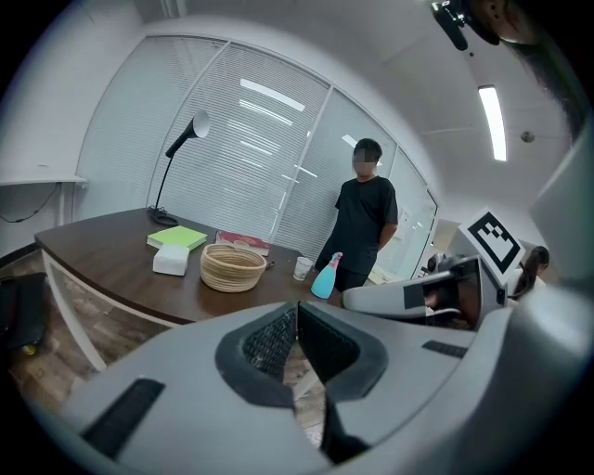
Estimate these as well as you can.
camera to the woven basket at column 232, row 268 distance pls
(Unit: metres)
Looks like 0.342 m.
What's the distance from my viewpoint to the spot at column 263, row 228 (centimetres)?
Roughly 111.8 cm from the viewpoint.
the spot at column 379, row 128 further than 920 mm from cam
Yes.
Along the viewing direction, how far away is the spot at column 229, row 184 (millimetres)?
About 946 mm from the camera.
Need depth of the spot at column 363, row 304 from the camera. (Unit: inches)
Close to 4.1 in.
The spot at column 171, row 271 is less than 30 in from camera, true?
Yes.
